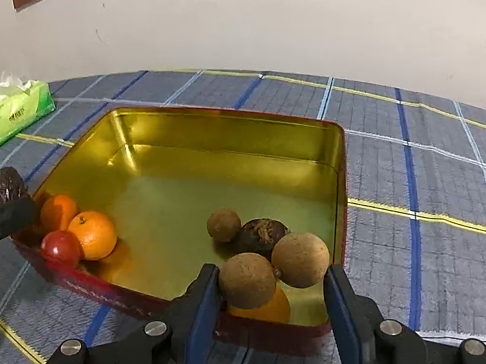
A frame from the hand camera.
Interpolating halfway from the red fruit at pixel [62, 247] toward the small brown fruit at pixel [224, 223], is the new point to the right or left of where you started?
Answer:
Right
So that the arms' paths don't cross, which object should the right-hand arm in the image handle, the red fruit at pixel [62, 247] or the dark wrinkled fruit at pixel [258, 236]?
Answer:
The dark wrinkled fruit
